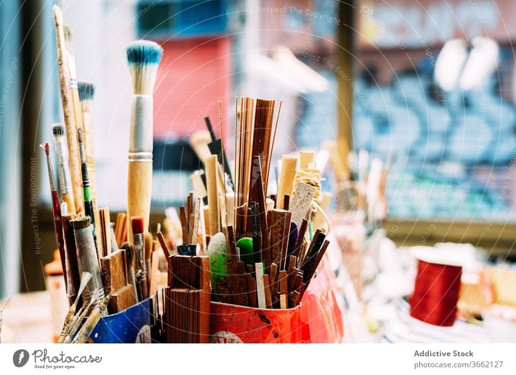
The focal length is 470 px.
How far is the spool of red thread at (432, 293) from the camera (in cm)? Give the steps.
Edges: (440, 263), (430, 324)
Physical size across the line of sight ≈ 8.3 cm
Apparent size = sqrt((440 - 430)^2 + (324 - 263)^2) = 62 px
Distance from the camera = focal length * physical size / apparent size = 470 * 8.3 / 62 = 62.9 cm
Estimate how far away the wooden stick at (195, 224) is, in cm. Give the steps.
Edges: (198, 197), (194, 244)
Physical size across the line of sight ≈ 4.1 cm
Apparent size = sqrt((198 - 194)^2 + (244 - 197)^2) = 47 px
Distance from the camera = focal length * physical size / apparent size = 470 * 4.1 / 47 = 41.0 cm
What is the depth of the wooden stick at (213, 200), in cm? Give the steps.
Edges: (211, 155), (214, 234)
Physical size across the line of sight ≈ 7.1 cm
Apparent size = sqrt((214 - 211)^2 + (234 - 155)^2) = 79 px
Distance from the camera = focal length * physical size / apparent size = 470 * 7.1 / 79 = 42.2 cm
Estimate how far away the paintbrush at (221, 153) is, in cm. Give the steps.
Edges: (208, 116), (230, 186)
Physical size across the line of sight ≈ 6.8 cm
Apparent size = sqrt((230 - 208)^2 + (186 - 116)^2) = 73 px
Distance from the camera = focal length * physical size / apparent size = 470 * 6.8 / 73 = 43.8 cm
